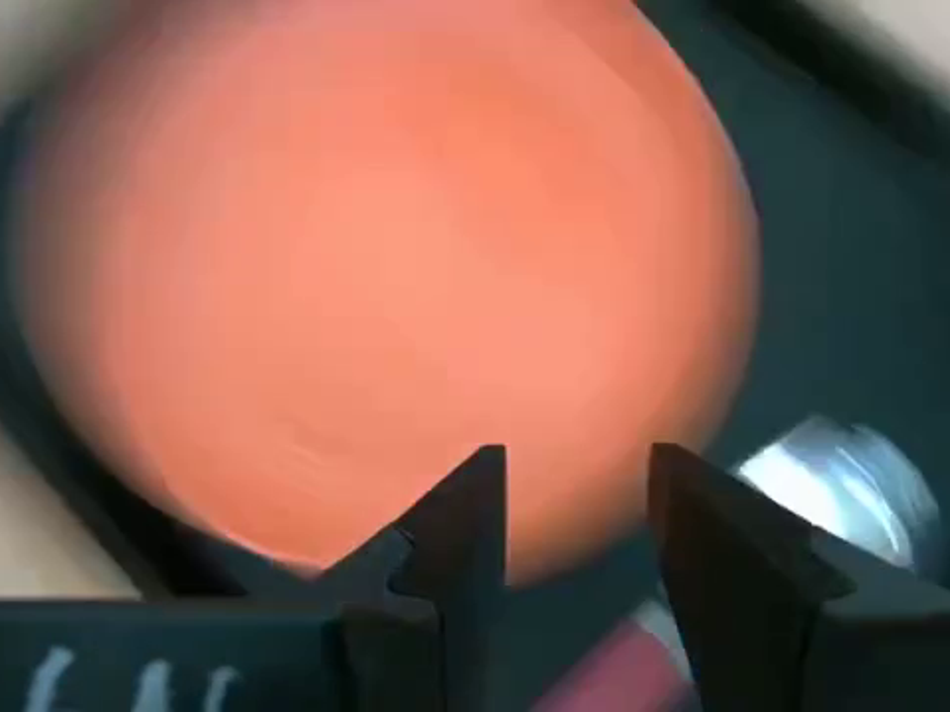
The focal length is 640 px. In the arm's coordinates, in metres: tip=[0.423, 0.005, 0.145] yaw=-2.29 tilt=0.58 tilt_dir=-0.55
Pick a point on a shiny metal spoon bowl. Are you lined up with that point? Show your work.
Shiny metal spoon bowl: pixel (830, 481)
Spot straight below the gripper: (579, 484)
Offset right in the image ≈ 0.096 m
Offset up in the image ≈ 0.001 m
Image right, in the arm's axes = (cos(yaw), sin(yaw)) = (cos(-2.29), sin(-2.29)) = (-0.659, -0.752)
Image up, in the arm's axes = (-sin(yaw), cos(yaw)) = (0.752, -0.659)
Move = offset right × image right + offset up × image up = 0.096 × (-0.659, -0.752) + 0.001 × (0.752, -0.659) = (-0.063, -0.073) m
Target = tip + move = (0.423, 0.005) + (-0.063, -0.073) = (0.360, -0.068) m
Distance to move = √((-0.063)² + (-0.073)²) = 0.096 m
Lined up (within 0.02 m)? 0.096 ≥ 0.02, so no
